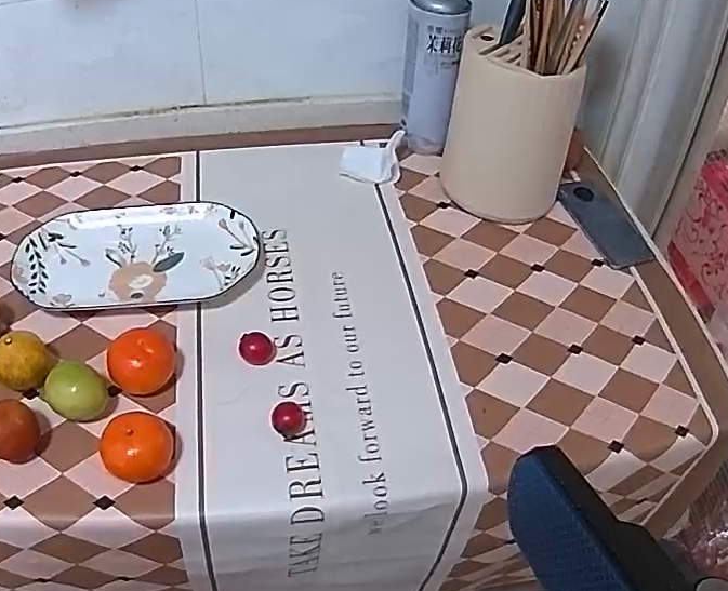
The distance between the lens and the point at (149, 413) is 55.5 cm.
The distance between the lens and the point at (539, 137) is 74.1 cm.
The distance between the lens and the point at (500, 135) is 74.6 cm.
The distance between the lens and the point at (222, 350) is 65.9 cm.
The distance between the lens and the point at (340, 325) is 69.3 cm.
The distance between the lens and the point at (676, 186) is 91.7 cm.
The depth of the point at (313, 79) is 89.8 cm.
